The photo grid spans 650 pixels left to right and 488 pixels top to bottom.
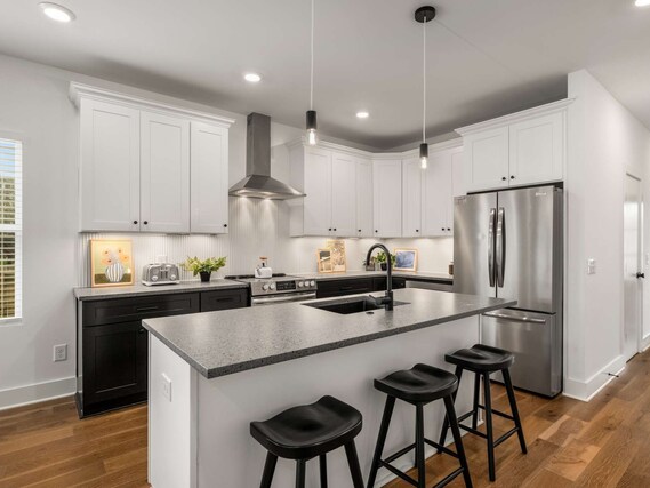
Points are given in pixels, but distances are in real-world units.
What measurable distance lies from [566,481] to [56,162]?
4461mm

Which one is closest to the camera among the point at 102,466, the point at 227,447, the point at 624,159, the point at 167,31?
the point at 227,447

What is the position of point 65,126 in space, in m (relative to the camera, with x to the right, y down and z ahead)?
(-2.31, -1.05, 3.45)

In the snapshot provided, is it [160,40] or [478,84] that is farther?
[478,84]

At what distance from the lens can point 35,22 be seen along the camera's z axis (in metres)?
2.68

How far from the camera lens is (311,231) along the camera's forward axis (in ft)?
15.5

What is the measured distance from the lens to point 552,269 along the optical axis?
10.5 ft

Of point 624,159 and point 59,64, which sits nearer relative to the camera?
point 59,64

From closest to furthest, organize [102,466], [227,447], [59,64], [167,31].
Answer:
[227,447]
[102,466]
[167,31]
[59,64]

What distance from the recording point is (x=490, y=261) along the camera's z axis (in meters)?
3.56

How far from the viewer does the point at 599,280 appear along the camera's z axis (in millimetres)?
3487

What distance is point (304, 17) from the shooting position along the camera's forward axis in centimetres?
255

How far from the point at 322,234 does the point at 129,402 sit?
271cm

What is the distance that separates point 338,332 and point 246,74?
8.77ft

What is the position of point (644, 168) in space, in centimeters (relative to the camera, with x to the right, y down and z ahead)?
(407, -96, 465)

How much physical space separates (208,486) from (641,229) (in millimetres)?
5501

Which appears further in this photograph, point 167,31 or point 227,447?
point 167,31

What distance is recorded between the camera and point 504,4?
2.34 meters

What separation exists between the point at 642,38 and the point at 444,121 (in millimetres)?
2152

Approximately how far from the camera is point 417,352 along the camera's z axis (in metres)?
2.22

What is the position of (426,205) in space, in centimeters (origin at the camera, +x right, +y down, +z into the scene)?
(137, -52, 500)

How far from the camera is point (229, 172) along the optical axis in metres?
4.34

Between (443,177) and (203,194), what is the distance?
292 cm
